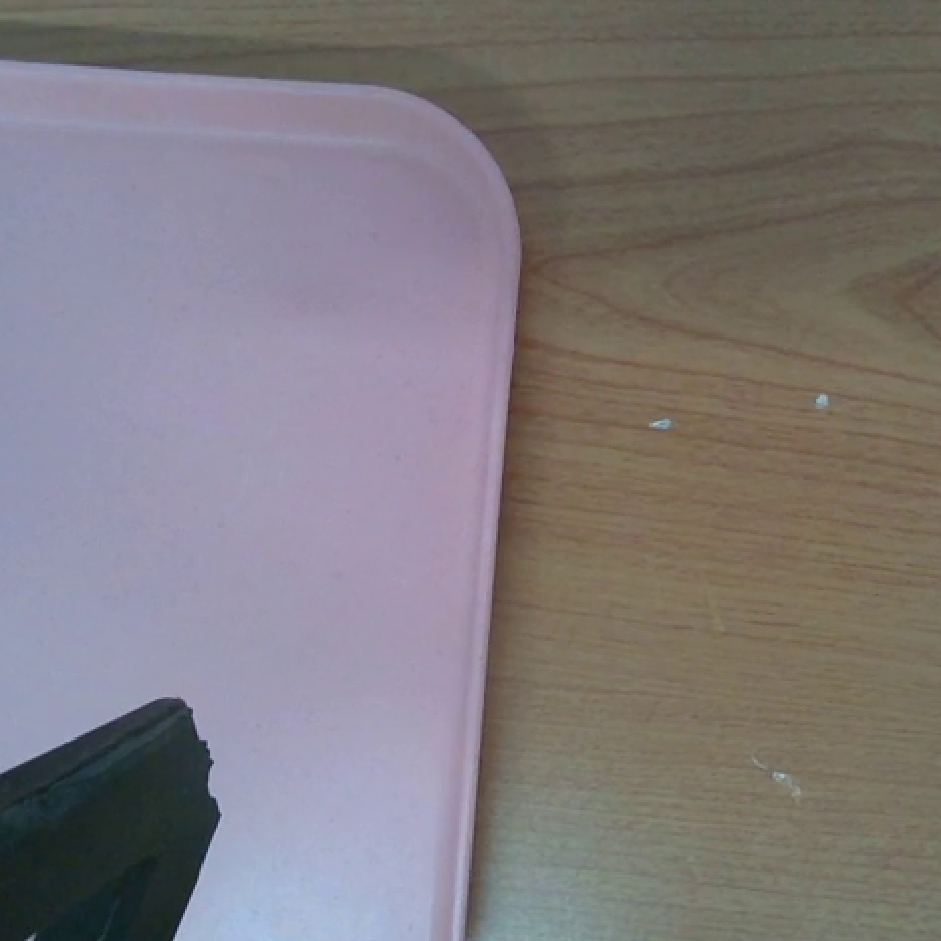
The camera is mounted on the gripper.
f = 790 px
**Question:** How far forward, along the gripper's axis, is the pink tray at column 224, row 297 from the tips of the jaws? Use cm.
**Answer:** 10.5 cm ahead.

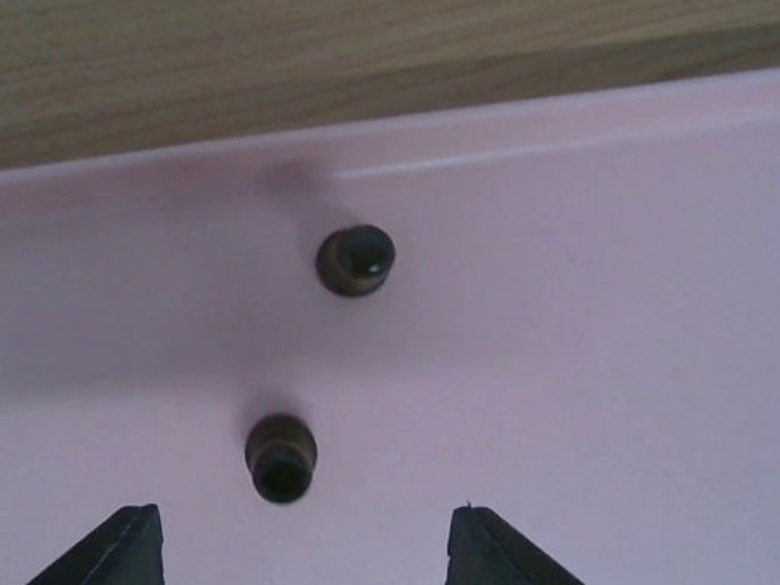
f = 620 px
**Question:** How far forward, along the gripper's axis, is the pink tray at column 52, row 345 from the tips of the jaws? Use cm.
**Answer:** 4.6 cm ahead.

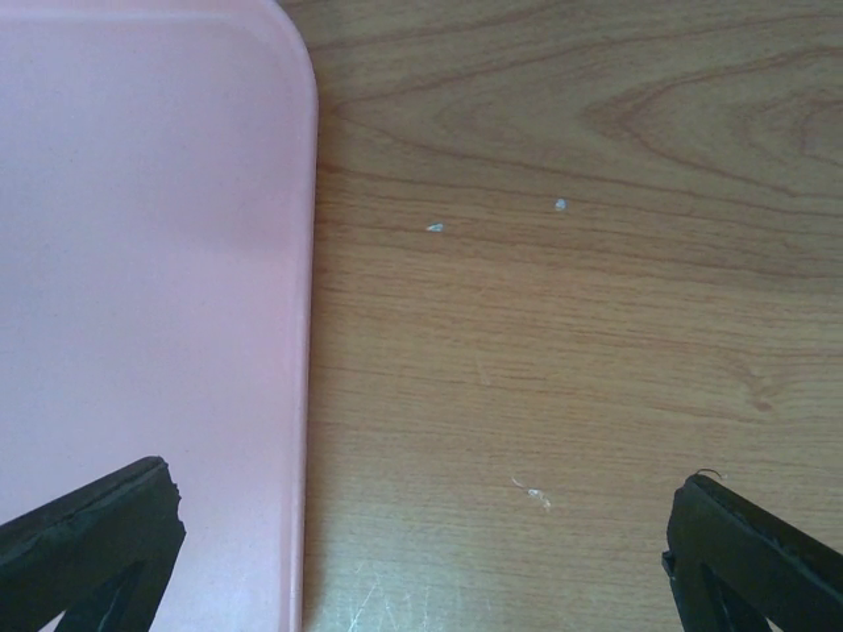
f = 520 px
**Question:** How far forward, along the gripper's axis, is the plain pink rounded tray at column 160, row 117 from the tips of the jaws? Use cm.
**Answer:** 8.8 cm ahead.

